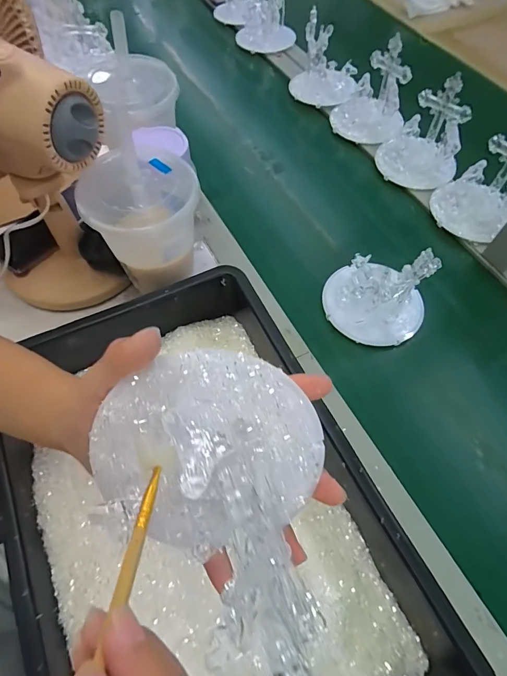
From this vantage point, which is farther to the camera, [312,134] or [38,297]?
[312,134]

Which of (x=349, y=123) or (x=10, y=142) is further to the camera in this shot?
(x=349, y=123)

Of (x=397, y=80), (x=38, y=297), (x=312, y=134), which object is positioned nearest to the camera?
(x=38, y=297)

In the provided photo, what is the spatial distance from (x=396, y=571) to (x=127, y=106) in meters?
0.542

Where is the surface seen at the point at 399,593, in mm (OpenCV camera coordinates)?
(125, 219, 325)

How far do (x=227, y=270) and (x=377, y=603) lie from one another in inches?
13.36

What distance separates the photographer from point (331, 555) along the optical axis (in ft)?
1.073

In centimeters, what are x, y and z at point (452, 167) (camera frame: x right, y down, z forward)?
(32.5, -27.9, 61.8)

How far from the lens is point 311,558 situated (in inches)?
12.61

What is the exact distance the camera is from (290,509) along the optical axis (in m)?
0.231

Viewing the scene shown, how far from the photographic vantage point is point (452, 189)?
59.2cm

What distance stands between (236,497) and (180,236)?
10.53 inches

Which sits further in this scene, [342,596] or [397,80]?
[397,80]

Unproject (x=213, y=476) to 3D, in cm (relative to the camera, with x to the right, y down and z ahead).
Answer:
(-2.3, 7.7, 21.1)

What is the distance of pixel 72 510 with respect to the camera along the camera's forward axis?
0.323 metres

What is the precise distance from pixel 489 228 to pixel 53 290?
1.999ft

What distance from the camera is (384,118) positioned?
0.665 meters

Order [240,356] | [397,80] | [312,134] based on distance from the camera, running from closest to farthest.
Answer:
[240,356], [397,80], [312,134]

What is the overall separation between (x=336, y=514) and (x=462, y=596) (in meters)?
0.141

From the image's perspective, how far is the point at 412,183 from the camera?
0.617 meters

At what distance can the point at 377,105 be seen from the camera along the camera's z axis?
0.691 metres

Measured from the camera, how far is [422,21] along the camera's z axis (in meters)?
0.888

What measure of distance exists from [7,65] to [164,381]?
0.295 m
